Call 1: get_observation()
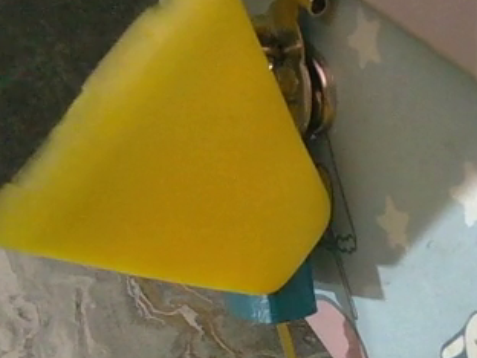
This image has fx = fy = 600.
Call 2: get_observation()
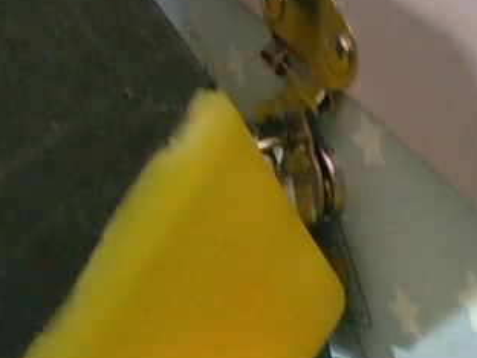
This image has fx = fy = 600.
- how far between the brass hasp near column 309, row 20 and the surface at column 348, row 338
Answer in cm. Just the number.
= 5
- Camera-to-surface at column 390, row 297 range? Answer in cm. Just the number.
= 8
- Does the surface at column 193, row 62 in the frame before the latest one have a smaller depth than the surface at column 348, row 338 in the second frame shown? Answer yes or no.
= yes
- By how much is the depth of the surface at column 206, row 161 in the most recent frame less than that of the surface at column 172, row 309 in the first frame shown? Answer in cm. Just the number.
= 11
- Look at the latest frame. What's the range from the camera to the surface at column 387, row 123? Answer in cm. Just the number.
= 6
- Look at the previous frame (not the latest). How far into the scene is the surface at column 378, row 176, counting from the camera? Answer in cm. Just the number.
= 7
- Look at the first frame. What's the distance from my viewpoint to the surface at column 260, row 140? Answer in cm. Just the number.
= 7
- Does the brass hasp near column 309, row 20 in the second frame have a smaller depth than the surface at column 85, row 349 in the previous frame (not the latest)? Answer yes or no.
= yes
